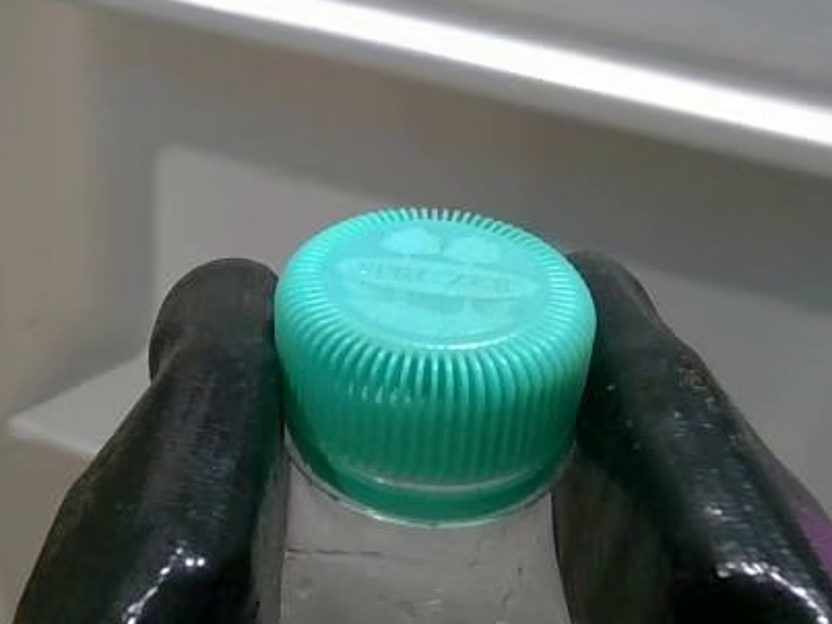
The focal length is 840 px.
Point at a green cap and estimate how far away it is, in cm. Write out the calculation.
Location: (434, 331)
Endpoints: (279, 349), (583, 382)
Span in the image = √((583 - 279)² + (382 - 349)²) = 306 px
Actual span ≈ 2.7 cm
Distance from the camera = focal length × actual span / span in the image = 840 × 2.7 / 306 = 7.4 cm
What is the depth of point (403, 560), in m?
0.09
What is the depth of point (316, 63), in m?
0.29
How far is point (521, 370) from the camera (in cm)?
7.0
